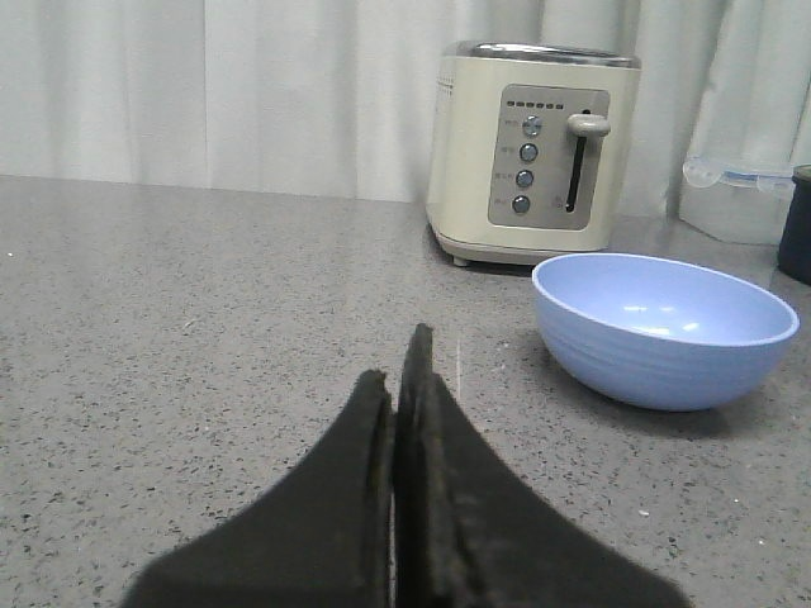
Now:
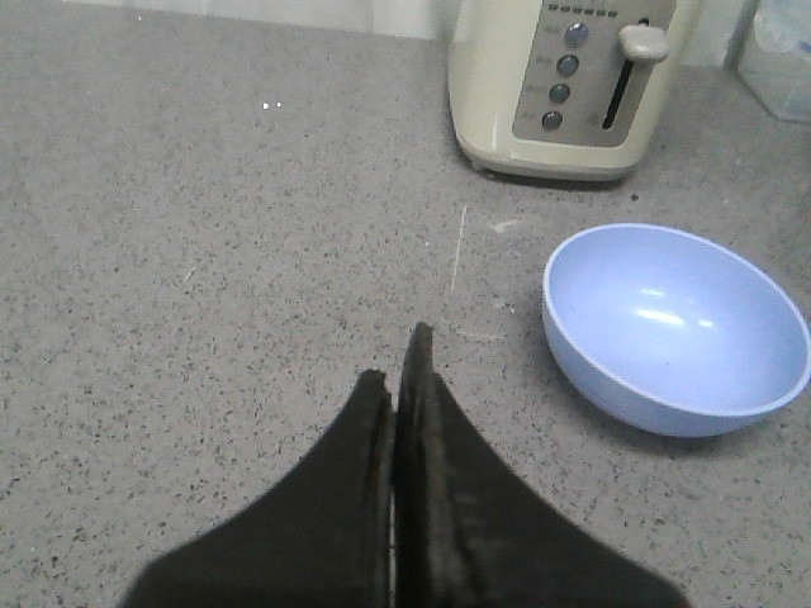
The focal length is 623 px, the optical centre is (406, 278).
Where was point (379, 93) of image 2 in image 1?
[366, 226]
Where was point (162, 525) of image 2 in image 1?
[149, 491]
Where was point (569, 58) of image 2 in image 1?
[529, 146]
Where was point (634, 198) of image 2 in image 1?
hidden
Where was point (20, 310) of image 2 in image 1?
[16, 347]
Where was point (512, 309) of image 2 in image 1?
[506, 345]
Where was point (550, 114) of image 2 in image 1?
[519, 198]
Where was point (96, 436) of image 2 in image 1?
[83, 428]
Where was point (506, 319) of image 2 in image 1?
[501, 351]
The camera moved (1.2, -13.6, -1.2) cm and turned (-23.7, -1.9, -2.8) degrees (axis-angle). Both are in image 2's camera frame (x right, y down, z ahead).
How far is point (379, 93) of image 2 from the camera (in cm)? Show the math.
Match in image 1: (366, 226)
Lens distortion: small
Without the rotation = (366, 226) rotated by (23.7, 1.9, 2.8) degrees = (393, -61)
Shift in y = -61 - 93 = -154 px
Pixels from centre = -61 - 278 = -339 px
Depth = (focal length * move down - pixels from centre * move ahead) / shift = (623 * (-13.6) - (-339) * (-1.2)) / (-154) = (-8472.8 - 406.8) / (-154) = -8879.6 / (-154) = 57.7 cm
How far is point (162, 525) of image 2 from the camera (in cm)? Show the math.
Match in image 1: (149, 491)
Lens distortion: small
Without the rotation = (149, 491) rotated by (23.7, 1.9, 2.8) degrees = (181, 213)
Shift in y = 213 - 525 = -312 px
Pixels from centre = 213 - 278 = -65 px
Depth = (focal length * move down - pixels from centre * move ahead) / shift = (623 * (-13.6) - (-65) * (-1.2)) / (-312) = (-8472.8 - 78) / (-312) = -8550.8 / (-312) = 27.4 cm
